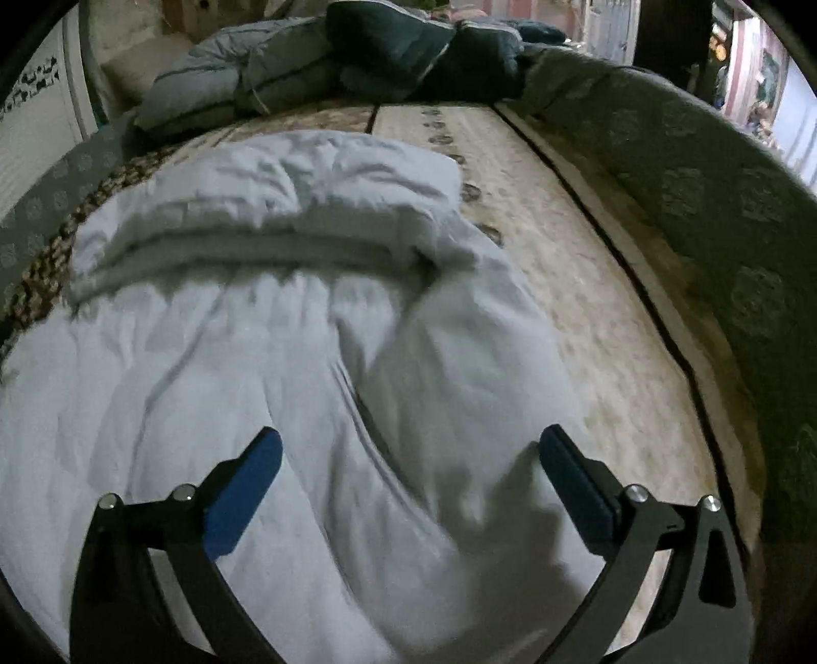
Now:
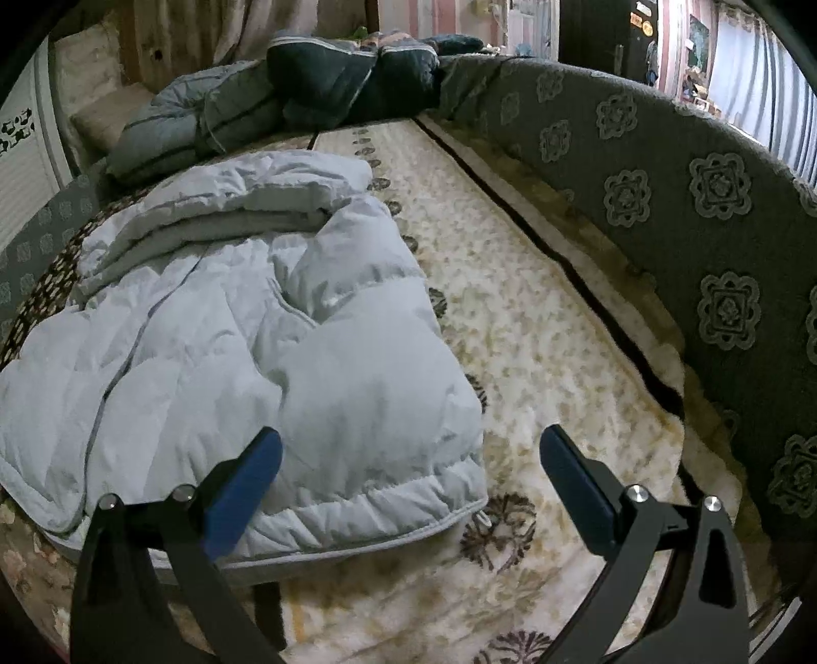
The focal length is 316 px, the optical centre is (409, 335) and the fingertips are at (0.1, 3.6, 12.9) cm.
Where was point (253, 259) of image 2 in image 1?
[305, 318]
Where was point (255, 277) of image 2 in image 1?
[310, 358]
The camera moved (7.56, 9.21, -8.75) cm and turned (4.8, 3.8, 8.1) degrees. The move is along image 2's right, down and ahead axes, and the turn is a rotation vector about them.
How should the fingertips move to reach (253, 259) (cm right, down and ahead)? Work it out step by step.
Same point in image 1: (305, 318)
Lens distortion: too large to triangulate
Depth ≈ 27.6 cm
Right of the camera ≈ -15.3 cm
Down from the camera ≈ -7.5 cm
Offset = (right, down, depth) - fingertips = (-15.3, -7.5, 27.6) - (0.1, 3.6, 12.9) = (-15.4, -11.1, 14.7) cm
Would closing now pinch that exact spot? no
